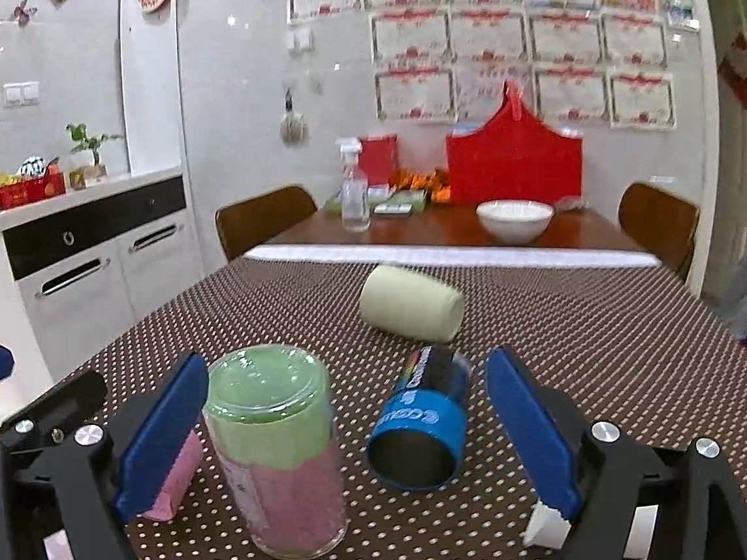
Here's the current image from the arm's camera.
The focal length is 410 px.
Tell me the distance from the viewpoint to the cream tumbler at (x=410, y=305).
Answer: ~44.1 cm
Tell me the distance from the viewpoint to the blue-and-black cylindrical can at (x=420, y=429).
Answer: ~23.9 cm
Does the cream tumbler at (x=410, y=305) measure wider than 18 cm across? (Y/N)
Answer: N
Along its longest axis, how long is the cream tumbler at (x=410, y=305)?
Answer: ~12.1 cm
